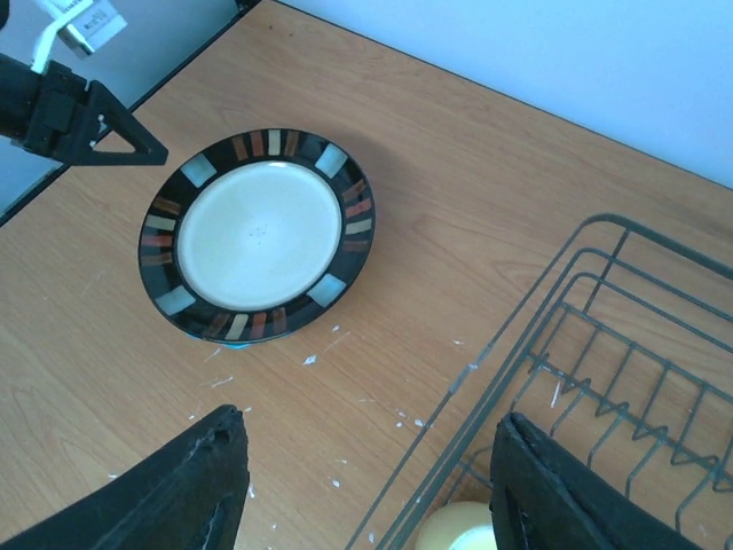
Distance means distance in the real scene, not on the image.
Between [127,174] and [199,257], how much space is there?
0.220 metres

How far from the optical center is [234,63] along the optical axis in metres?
0.618

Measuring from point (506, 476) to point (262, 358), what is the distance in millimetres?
371

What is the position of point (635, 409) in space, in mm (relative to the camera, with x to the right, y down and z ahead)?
(223, 113, 367)

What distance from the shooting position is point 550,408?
0.376m

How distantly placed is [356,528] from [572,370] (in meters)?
0.223

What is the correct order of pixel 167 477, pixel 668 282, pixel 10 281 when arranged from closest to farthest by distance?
pixel 167 477 < pixel 668 282 < pixel 10 281

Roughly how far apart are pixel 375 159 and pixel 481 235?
0.152 metres

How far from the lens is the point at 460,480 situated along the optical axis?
1.187 ft

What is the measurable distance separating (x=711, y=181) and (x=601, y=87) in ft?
0.479

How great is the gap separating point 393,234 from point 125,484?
0.417 metres

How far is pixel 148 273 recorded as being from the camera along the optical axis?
1.324 ft

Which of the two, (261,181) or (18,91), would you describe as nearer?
(18,91)

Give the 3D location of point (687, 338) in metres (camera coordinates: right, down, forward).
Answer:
(0.280, 0.057, 0.386)

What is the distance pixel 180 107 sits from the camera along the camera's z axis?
0.593 metres

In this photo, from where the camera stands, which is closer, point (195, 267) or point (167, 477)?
point (167, 477)

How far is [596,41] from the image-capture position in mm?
420

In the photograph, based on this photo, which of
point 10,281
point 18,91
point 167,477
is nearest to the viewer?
point 167,477

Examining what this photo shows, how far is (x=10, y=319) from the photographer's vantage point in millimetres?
484

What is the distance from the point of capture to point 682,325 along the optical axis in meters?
0.389

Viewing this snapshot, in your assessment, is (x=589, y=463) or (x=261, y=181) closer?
(x=589, y=463)

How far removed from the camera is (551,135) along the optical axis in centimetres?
49.7

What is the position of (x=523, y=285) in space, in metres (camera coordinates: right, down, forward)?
(0.150, 0.012, 0.426)
